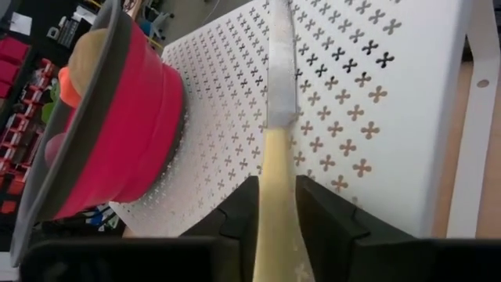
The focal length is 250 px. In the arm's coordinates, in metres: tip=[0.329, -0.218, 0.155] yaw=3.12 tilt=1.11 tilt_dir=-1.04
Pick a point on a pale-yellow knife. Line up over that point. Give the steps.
Pale-yellow knife: at (279, 149)
Where the gripper would land: (287, 188)
Error right in the image ~ -0.004 m
Error up in the image ~ 0.022 m
Image right, in the arm's axes = (cos(yaw), sin(yaw)) = (cos(3.12), sin(3.12)) = (-1.000, 0.022)
Image up, in the arm's axes = (-sin(yaw), cos(yaw)) = (-0.022, -1.000)
Move = error right * image right + error up * image up = -0.004 * (-1.000, 0.022) + 0.022 * (-0.022, -1.000) = (0.004, -0.022) m
Target = tip + move = (0.329, -0.218) + (0.004, -0.022) = (0.333, -0.240) m
Length of the move = sqrt(0.004**2 + (-0.022)**2) = 0.022 m
Already lined up (within 0.02 m)? 0.022 >= 0.02, so no
